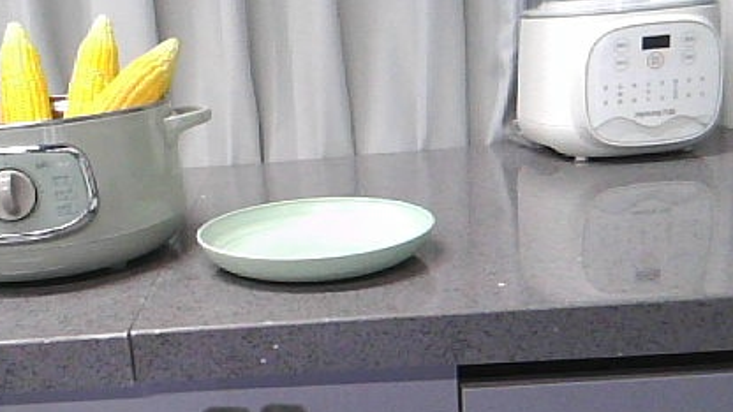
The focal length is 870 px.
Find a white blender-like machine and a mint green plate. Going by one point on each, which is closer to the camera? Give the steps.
White blender-like machine: pixel (617, 29), depth ~ 94.4 cm
Mint green plate: pixel (309, 240), depth ~ 76.4 cm
Depths: 76.4 < 94.4
Answer: mint green plate
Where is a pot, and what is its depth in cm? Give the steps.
Position in the image: (62, 196)
Opposite edges: (36, 122), (47, 276)
Apparent span = sqrt((47 - 36)**2 + (276 - 122)**2) = 154 px
True span ~ 12.3 cm
Depth = focal length * true span / apparent span = 870 * 12.3 / 154 = 69.5 cm
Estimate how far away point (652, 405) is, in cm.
61.0
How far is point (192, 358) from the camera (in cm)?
60.3
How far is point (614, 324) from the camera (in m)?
0.585
